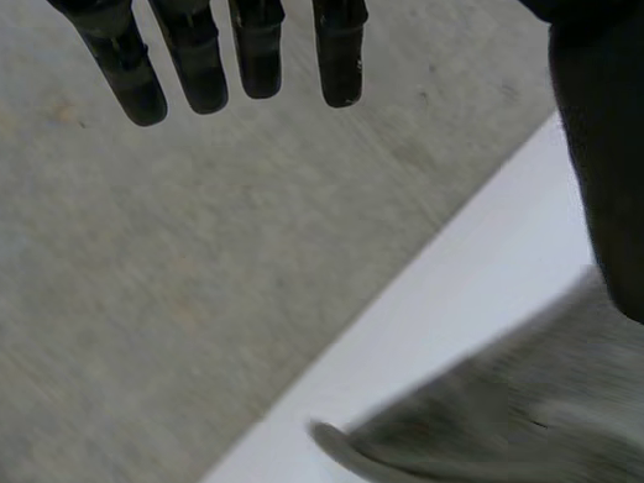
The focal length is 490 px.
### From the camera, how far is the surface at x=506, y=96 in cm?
67.7 cm.

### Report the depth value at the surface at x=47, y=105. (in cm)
52.9 cm.

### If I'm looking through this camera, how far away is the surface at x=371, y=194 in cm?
62.2 cm.

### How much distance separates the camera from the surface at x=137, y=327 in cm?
54.8 cm.

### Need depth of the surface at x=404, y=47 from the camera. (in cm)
63.7 cm.

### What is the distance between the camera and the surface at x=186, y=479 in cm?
55.7 cm.

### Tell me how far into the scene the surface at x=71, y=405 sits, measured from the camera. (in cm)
53.0 cm.

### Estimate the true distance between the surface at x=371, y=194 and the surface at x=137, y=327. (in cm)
31.9 cm.

